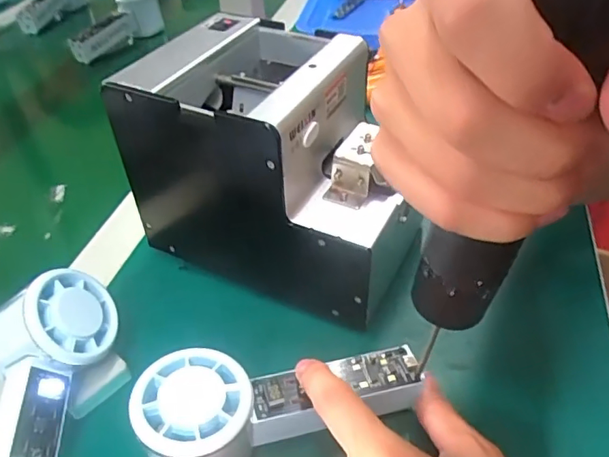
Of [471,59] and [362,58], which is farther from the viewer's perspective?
[362,58]

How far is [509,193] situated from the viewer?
15.8 centimetres

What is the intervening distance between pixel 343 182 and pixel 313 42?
0.109 metres

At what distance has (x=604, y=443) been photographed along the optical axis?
0.934ft

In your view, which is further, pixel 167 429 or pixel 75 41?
pixel 75 41

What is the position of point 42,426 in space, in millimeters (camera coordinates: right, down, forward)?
(-137, 103, 272)

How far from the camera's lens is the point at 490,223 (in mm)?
169

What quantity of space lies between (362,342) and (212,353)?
0.113 m

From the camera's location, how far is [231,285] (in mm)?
384

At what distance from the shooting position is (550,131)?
5.54 inches

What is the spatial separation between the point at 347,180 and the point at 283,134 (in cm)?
6.8

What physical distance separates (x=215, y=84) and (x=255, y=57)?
46 mm

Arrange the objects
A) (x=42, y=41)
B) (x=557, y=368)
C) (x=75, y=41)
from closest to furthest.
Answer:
(x=557, y=368) → (x=75, y=41) → (x=42, y=41)

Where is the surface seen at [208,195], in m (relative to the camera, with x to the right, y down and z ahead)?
(-0.078, -0.026, 0.418)

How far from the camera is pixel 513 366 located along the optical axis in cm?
31.4

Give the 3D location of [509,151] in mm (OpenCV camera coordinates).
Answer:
(58, -22, 146)

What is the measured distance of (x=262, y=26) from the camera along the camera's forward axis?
0.373m

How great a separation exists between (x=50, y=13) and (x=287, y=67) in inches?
26.02

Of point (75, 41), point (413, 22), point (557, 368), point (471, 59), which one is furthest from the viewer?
point (75, 41)

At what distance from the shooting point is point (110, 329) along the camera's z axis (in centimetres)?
31.5

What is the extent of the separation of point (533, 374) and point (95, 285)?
0.883 feet

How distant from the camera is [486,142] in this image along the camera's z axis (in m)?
0.146

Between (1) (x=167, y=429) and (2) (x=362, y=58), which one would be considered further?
(2) (x=362, y=58)
